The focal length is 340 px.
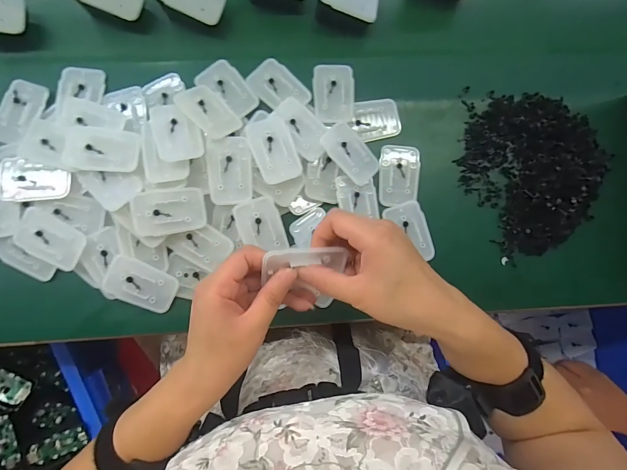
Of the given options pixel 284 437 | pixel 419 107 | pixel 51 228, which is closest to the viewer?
pixel 284 437

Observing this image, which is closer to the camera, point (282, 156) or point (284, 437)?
point (284, 437)

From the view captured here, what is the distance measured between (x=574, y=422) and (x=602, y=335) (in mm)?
530

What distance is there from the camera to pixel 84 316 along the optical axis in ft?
1.16

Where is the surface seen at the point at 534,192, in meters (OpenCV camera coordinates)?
(0.250, -0.048, 0.383)

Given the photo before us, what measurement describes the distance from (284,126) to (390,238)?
18.6 cm

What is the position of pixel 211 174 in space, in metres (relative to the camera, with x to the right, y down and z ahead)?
(-0.104, -0.062, 0.345)

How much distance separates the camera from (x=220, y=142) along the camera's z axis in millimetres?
344

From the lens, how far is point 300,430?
0.719 ft

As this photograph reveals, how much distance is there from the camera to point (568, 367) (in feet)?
2.02

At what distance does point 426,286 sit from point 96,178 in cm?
32.6

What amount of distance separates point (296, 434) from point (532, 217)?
34.0 centimetres

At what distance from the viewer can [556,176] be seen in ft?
1.26

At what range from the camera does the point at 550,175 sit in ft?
1.26

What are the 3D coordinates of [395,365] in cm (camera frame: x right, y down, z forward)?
(9.9, 15.9, 41.0)

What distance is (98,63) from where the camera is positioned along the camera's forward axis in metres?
0.37

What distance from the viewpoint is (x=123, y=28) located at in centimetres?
37.6

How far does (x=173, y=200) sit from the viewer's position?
0.34m

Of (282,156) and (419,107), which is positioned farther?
(419,107)

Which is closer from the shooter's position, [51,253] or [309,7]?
[51,253]

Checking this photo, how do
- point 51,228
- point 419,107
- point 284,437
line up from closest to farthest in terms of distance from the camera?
point 284,437 → point 51,228 → point 419,107

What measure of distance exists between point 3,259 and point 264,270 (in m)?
0.29

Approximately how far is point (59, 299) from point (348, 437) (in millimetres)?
325
